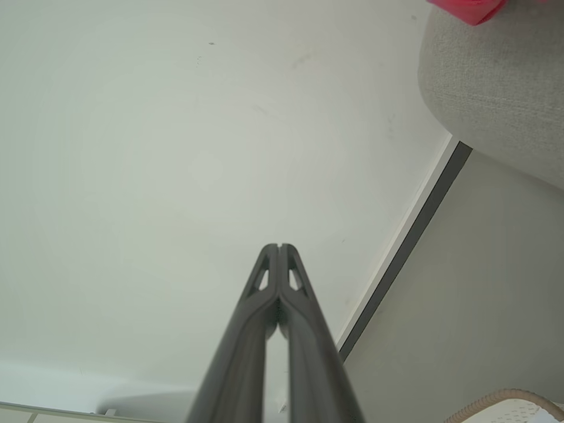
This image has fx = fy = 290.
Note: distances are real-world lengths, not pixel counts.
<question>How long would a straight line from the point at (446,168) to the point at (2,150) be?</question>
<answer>92.2 centimetres</answer>
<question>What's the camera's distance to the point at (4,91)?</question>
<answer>51.6 centimetres</answer>
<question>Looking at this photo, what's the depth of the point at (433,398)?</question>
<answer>56.8 centimetres</answer>
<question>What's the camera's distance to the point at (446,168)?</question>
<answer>64.2 centimetres</answer>
